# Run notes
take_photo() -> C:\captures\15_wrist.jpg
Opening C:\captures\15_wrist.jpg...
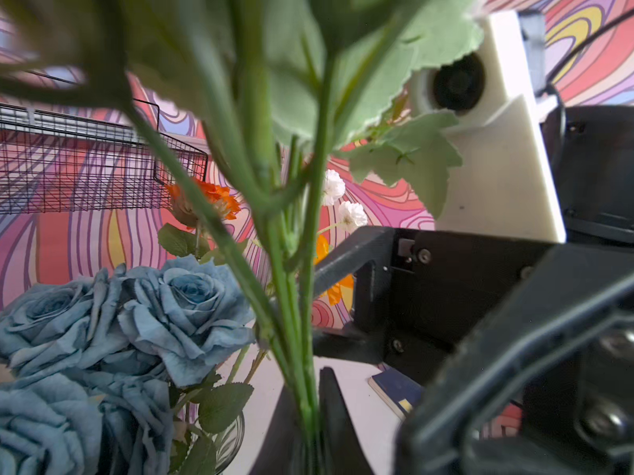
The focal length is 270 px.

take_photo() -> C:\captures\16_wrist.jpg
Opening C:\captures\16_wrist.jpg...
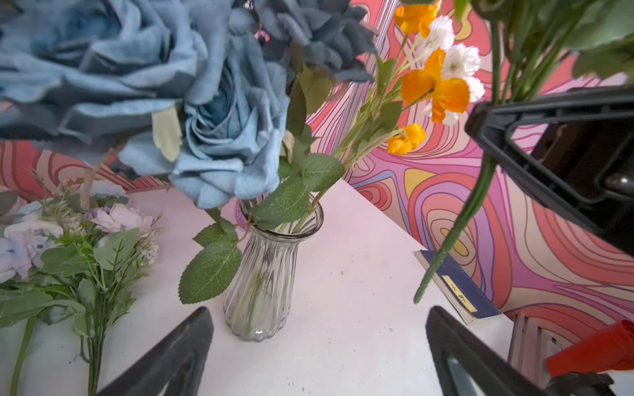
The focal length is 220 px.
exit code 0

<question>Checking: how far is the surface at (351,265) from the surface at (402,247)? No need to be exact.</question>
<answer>About 200 mm.</answer>
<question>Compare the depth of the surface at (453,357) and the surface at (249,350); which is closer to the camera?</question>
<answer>It's the surface at (453,357).</answer>
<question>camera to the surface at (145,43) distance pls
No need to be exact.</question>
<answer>76 mm from the camera.</answer>
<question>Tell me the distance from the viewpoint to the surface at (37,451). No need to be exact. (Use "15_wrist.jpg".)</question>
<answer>Somewhere near 111 mm.</answer>
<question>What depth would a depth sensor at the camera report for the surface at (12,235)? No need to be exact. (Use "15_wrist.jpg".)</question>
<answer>403 mm from the camera.</answer>
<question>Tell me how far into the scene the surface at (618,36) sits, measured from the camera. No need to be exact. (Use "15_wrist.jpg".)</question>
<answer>473 mm from the camera.</answer>
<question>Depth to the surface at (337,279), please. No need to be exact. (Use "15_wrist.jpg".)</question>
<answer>119 mm or so.</answer>
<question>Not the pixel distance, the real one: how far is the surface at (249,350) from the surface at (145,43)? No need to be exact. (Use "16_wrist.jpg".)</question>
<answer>Somewhere around 363 mm.</answer>
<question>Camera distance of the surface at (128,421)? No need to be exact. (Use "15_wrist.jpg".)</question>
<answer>Its depth is about 145 mm.</answer>
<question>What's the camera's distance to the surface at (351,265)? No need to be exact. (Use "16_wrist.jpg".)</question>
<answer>The surface at (351,265) sits about 519 mm away.</answer>
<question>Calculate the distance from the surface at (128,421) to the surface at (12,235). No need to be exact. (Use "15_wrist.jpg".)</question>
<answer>Around 464 mm.</answer>
